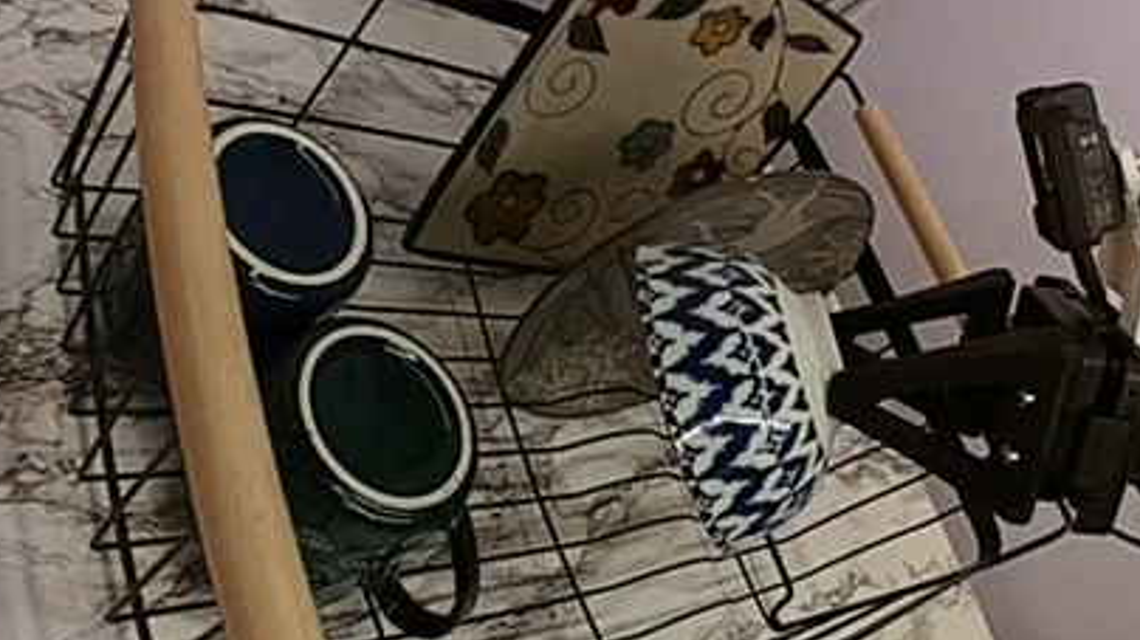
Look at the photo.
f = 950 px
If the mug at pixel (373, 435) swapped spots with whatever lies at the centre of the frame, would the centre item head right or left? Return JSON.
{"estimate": "left"}
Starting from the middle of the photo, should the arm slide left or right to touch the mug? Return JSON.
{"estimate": "left"}
